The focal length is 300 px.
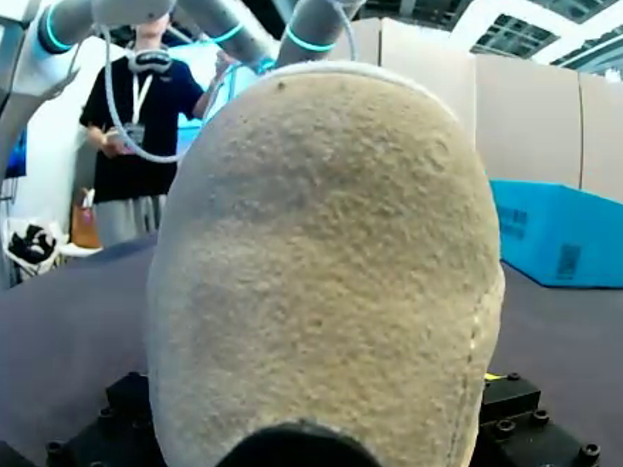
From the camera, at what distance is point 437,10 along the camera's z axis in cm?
389.3

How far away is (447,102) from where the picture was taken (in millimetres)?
1595

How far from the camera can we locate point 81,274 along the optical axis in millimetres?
269

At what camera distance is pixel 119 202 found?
910 mm

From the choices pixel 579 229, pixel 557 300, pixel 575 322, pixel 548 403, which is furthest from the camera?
pixel 579 229

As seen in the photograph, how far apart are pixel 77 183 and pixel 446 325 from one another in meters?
3.122

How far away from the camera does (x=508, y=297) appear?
0.912ft

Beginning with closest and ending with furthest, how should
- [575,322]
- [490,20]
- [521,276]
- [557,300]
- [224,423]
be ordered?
[224,423], [575,322], [557,300], [521,276], [490,20]

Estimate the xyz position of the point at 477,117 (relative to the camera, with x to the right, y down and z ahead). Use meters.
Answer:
(1.099, -0.802, 1.676)

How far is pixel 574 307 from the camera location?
0.240 meters

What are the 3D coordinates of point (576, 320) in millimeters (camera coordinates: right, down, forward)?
(277, 86, 210)

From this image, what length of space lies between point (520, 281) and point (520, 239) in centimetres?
9.4

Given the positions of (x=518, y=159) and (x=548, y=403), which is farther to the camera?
(x=518, y=159)

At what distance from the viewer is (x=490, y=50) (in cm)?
398.2

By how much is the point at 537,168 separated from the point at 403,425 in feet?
6.872

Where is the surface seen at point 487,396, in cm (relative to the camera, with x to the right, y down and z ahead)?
(5.0, 4.6, 6.5)

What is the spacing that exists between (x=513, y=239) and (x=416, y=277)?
476 millimetres

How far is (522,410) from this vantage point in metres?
0.058

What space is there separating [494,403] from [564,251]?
379mm

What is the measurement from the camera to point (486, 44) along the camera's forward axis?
3.897 m

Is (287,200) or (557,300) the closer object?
(287,200)

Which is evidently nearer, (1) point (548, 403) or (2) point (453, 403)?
(2) point (453, 403)

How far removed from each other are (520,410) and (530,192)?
427mm
